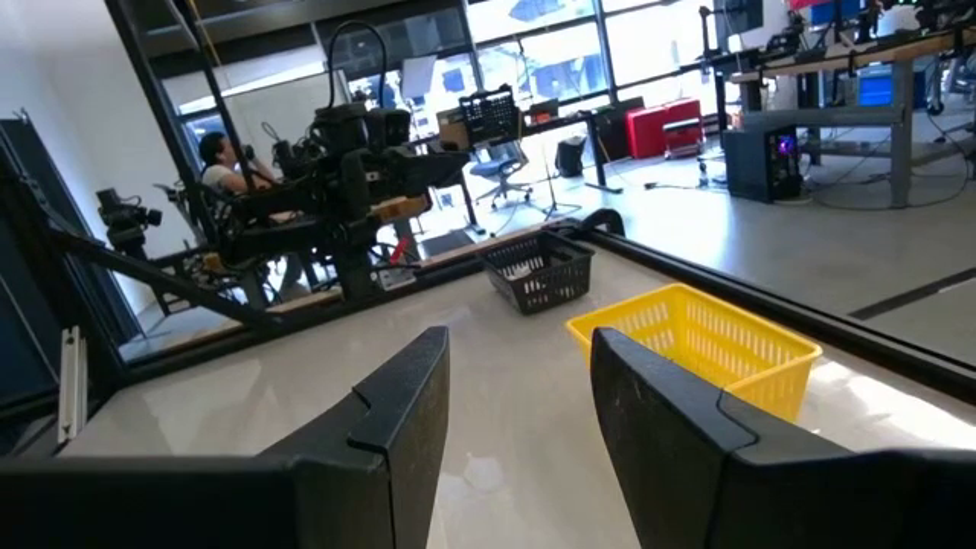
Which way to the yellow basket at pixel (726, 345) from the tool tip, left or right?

For the yellow basket at pixel (726, 345), it's right.

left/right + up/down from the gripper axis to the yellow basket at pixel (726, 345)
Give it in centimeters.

It's 17.7 centimeters right and 13.2 centimeters down.

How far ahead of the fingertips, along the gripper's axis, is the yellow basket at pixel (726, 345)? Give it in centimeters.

The yellow basket at pixel (726, 345): 24.4 centimeters.

